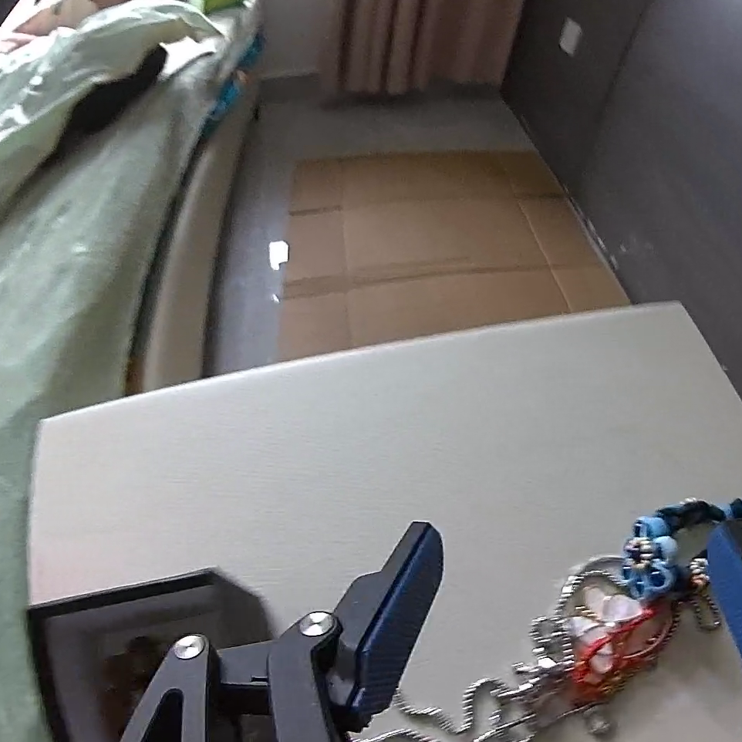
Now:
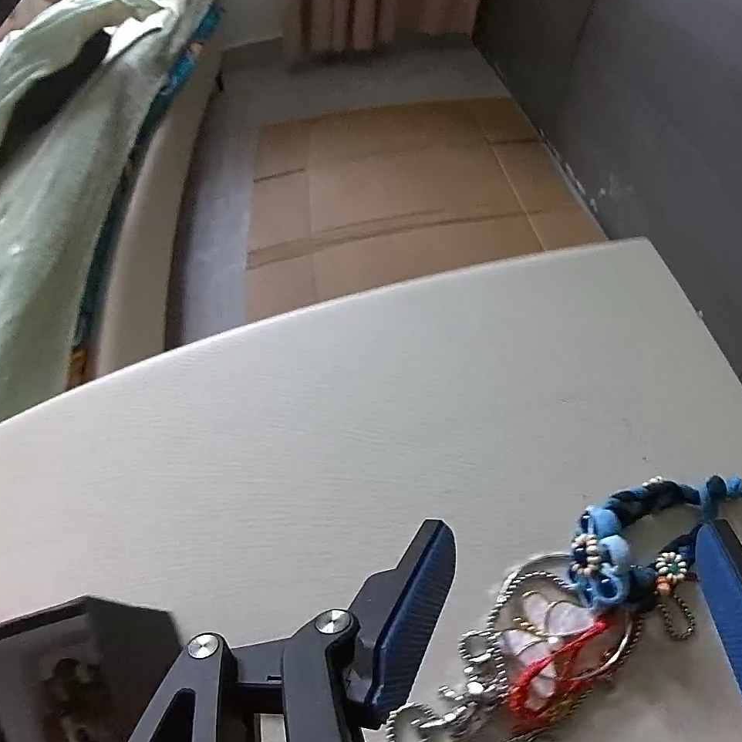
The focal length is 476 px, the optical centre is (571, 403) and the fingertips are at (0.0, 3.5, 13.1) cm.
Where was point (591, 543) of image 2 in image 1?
[645, 543]
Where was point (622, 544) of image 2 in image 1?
[672, 542]
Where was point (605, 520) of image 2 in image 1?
[656, 525]
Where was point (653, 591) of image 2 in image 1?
[691, 585]
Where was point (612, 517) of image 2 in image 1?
[662, 523]
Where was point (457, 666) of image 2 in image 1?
[528, 647]
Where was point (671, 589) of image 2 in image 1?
[704, 586]
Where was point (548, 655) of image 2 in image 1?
[605, 636]
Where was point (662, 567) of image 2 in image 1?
[696, 569]
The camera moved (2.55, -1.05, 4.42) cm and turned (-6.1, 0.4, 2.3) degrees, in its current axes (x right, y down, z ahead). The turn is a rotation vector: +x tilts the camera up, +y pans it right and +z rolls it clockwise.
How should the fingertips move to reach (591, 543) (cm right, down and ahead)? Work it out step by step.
In image 1: (645, 543)
Lens distortion: small
Without the rotation = (645, 543) rotated by (6.1, -0.4, -2.3) degrees = (644, 486)
Disparity in y = 486 - 543 = -57 px
Pixels from centre = 486 - 403 = 83 px
Depth = (focal length * move down - pixels from centre * move ahead) / disparity = (476 * (-1.05) - 83 * 4.42) / (-57) = (-499.8 - 366.86) / (-57) = -866.66 / (-57) = 15.2 cm
Right of the camera = (x - centre x) * depth / focal length = (591 - 571) * 15.2 / 476 = 0.6 cm
Down from the camera = (y - centre y) * depth / focal length = (543 - 403) * 15.2 / 476 = 4.5 cm
Offset = (right, down, depth) - fingertips = (0.6, 4.5, 15.2) - (0.0, 3.5, 13.1) = (0.6, 1.0, 2.1) cm
Is that point where the fingertips would close? no
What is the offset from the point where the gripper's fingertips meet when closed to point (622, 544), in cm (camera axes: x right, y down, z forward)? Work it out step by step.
In image 1: (672, 542)
Lens distortion: small
Without the rotation = (672, 542) rotated by (6.1, -0.4, -2.3) degrees = (670, 484)
Disparity in y = 484 - 544 = -60 px
Pixels from centre = 484 - 403 = 81 px
Depth = (focal length * move down - pixels from centre * move ahead) / disparity = (476 * (-1.05) - 81 * 4.42) / (-60) = (-499.8 - 358.02) / (-60) = -857.82 / (-60) = 14.3 cm
Right of the camera ≈ 1.6 cm
Down from the camera ≈ 4.4 cm
Offset = (right, down, depth) - fingertips = (1.6, 4.4, 14.3) - (0.0, 3.5, 13.1) = (1.6, 0.9, 1.2) cm
Is that point where the fingertips would close? maybe
